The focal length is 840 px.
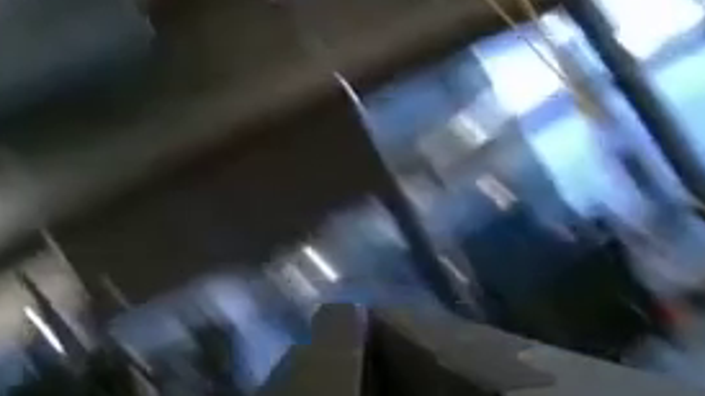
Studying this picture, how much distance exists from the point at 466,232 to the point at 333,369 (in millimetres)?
3947

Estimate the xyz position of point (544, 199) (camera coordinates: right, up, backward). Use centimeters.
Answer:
(91.4, -0.5, -409.0)

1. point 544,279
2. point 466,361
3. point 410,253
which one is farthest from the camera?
point 410,253

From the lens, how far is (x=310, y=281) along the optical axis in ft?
12.350

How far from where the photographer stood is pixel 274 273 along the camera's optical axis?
3.761m

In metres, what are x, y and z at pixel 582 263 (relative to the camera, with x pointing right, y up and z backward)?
(0.694, -0.199, -2.590)

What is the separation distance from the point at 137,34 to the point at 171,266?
1.028 metres

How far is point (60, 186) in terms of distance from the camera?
3.578m

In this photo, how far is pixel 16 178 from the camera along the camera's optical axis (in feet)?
11.595

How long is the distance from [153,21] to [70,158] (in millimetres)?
738

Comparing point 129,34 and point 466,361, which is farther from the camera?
point 129,34

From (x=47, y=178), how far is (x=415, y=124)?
1.717 m

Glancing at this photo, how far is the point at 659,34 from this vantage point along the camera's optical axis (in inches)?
170.68

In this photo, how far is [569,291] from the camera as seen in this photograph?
2.557 metres

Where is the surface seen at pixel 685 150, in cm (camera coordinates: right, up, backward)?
(165.5, 23.9, -428.4)

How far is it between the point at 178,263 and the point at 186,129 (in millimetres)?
610

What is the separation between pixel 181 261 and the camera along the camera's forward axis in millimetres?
3668

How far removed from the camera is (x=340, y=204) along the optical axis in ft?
12.728

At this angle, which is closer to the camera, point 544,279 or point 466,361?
point 466,361

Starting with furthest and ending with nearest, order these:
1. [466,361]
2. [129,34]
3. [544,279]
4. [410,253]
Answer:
[410,253] > [129,34] > [544,279] > [466,361]

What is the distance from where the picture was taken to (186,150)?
3.736m

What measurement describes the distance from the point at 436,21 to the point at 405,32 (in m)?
0.169
